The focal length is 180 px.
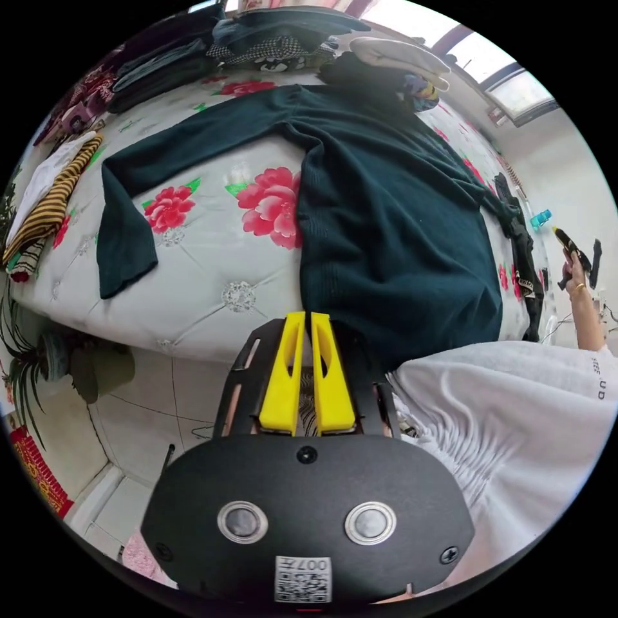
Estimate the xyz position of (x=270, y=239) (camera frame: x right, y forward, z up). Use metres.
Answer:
(-0.049, 0.206, 0.090)

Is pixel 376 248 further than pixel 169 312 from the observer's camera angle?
Yes

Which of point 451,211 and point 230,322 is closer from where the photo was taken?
point 230,322

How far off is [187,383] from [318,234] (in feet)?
3.83

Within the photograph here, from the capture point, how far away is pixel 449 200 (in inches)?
10.44

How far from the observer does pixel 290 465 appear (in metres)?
0.04

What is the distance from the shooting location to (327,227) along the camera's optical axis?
0.21 metres

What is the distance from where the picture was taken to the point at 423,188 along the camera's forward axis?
0.25 metres

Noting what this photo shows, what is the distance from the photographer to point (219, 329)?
0.625ft

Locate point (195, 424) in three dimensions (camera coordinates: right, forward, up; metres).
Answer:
(-0.748, 0.900, -0.714)

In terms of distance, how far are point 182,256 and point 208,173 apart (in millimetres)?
138

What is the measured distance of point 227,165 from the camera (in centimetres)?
19.9

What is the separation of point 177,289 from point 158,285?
29 millimetres

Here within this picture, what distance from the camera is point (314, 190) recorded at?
21.1cm

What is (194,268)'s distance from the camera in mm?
182

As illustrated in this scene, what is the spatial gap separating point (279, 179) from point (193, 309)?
0.21 metres

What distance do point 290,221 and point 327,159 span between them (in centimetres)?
12.3

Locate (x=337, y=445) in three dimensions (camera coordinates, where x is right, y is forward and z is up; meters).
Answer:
(0.008, 0.048, -0.042)

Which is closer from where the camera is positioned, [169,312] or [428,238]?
[169,312]

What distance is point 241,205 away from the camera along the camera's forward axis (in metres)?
0.20

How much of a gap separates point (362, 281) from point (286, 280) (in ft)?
0.30
